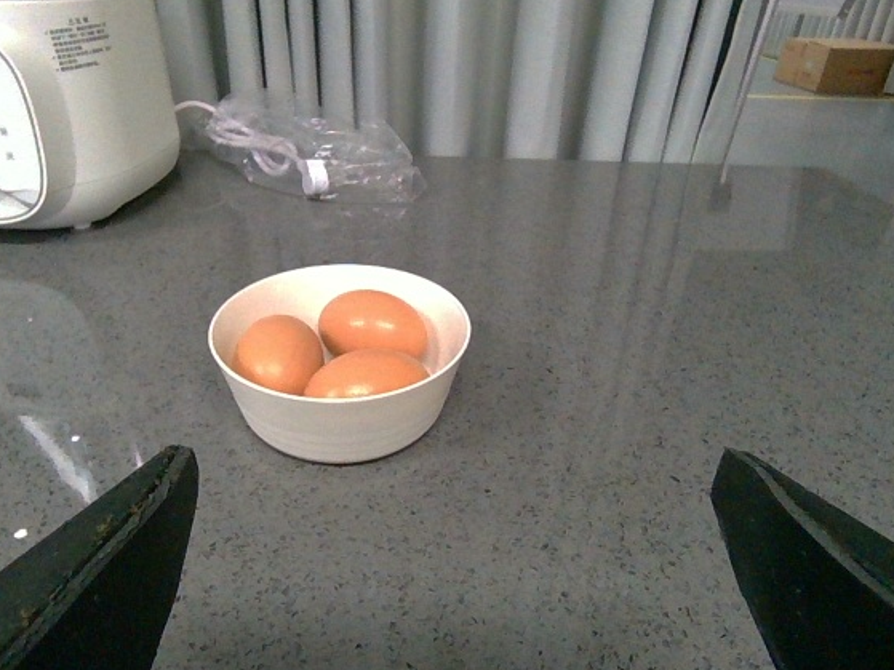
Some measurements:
[request] How much lateral travel brings the tool tip in line with the round white bowl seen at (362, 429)? I need it in m.
[reply] 0.02 meters left
[request] How far must you still advance to be level with the round white bowl? I need it in m.
[reply] Roughly 0.13 meters
